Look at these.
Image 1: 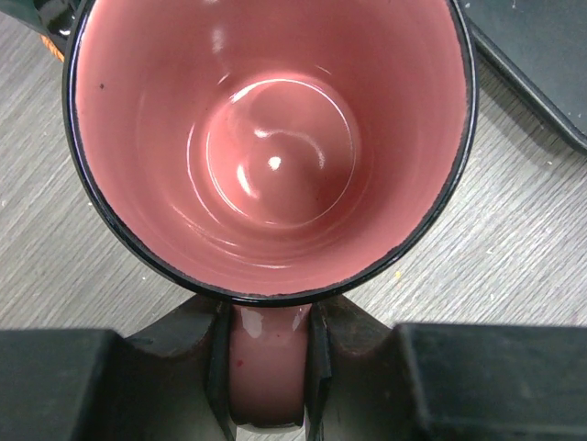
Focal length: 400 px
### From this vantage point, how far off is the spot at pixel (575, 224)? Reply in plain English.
Close to 21.3 cm.

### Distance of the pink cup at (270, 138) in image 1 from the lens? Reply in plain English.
It's roughly 12.9 cm from the lens.

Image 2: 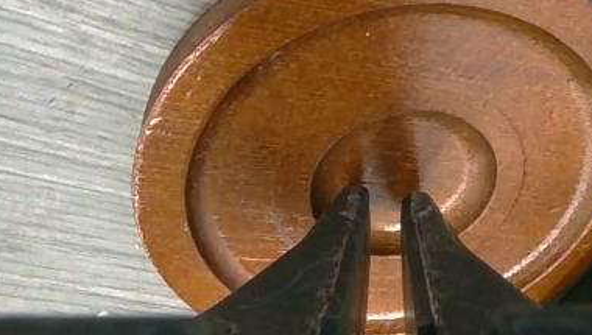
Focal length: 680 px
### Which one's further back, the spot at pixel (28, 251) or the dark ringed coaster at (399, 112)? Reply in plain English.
The spot at pixel (28, 251), by depth.

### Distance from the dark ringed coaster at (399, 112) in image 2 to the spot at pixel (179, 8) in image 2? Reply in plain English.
Roughly 4.5 cm in a straight line.

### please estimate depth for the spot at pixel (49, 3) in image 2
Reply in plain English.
Estimated at 12.1 cm.

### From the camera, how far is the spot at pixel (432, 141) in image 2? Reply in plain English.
Estimated at 13.7 cm.

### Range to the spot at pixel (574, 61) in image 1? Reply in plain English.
Roughly 21.3 cm.

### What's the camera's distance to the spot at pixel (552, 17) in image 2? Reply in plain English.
11.6 cm, roughly.

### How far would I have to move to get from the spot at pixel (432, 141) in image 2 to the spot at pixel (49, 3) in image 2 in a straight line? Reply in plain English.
7.6 cm or so.

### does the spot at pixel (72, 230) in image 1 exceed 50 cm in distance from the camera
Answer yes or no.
no

